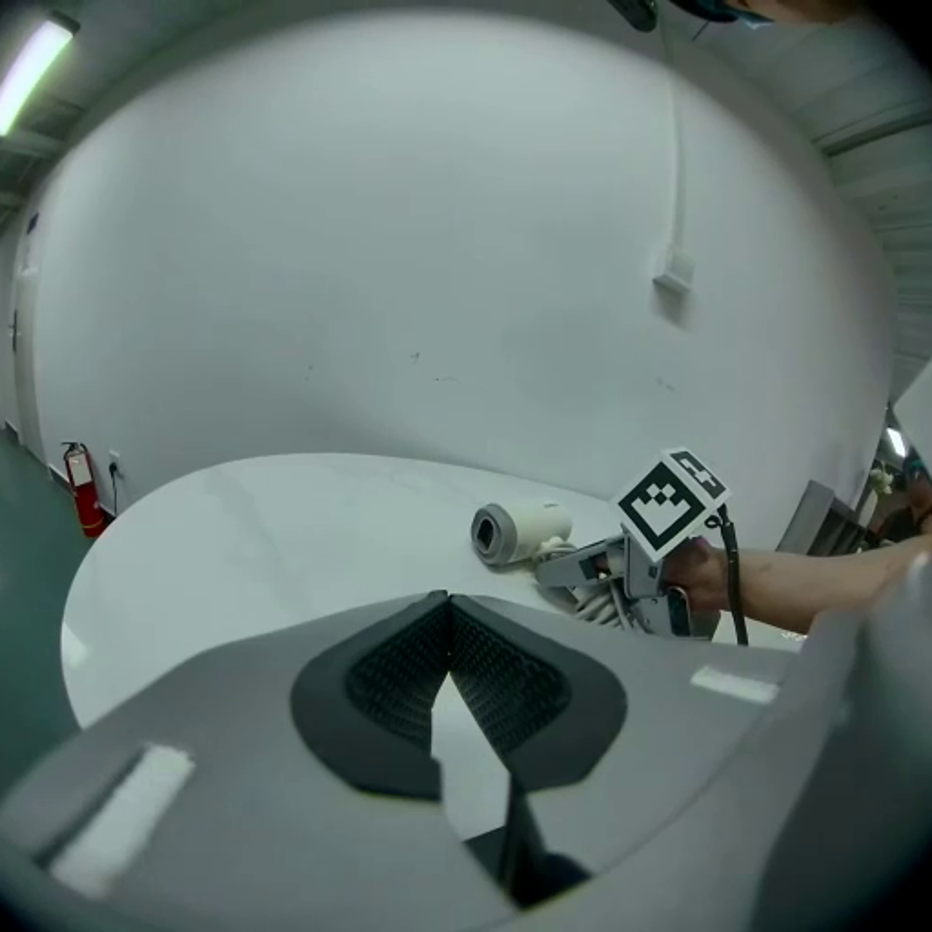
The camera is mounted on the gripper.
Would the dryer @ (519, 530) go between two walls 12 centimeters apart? yes
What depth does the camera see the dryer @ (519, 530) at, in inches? 11.8 inches
